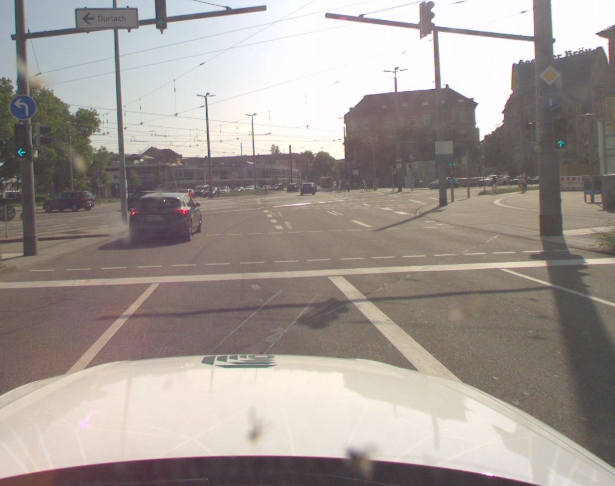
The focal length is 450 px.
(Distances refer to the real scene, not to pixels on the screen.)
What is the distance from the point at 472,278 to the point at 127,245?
863 cm

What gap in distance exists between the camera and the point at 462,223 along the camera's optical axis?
1796cm

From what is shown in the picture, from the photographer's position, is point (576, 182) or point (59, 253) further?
point (576, 182)

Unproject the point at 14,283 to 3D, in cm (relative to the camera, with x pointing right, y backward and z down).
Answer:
(-498, -694, 71)

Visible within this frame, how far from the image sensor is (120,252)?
34.4 ft

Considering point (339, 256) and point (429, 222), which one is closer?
point (339, 256)

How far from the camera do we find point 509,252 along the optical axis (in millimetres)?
10785

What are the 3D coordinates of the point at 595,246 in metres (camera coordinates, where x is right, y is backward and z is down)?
(6.33, -11.44, -0.02)

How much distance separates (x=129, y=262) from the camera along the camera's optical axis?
29.4 ft

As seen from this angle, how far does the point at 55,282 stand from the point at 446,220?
52.2 ft

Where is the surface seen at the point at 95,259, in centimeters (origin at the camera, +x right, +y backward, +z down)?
(-478, -946, 40)

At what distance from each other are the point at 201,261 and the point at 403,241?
573 centimetres

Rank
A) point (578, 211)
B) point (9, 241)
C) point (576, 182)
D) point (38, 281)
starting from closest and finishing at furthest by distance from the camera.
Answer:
1. point (38, 281)
2. point (9, 241)
3. point (578, 211)
4. point (576, 182)

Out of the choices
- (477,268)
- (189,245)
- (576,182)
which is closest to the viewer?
(477,268)

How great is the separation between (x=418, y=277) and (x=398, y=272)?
490mm

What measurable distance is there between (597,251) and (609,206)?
10209 mm

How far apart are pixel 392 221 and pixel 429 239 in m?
5.97

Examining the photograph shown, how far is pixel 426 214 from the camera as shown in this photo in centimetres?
2274

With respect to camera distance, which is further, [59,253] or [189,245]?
[189,245]

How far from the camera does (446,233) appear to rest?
1469 cm

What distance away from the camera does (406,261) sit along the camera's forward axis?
30.8 ft

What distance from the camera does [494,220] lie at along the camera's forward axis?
1811 cm

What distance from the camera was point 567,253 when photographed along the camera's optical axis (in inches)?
419
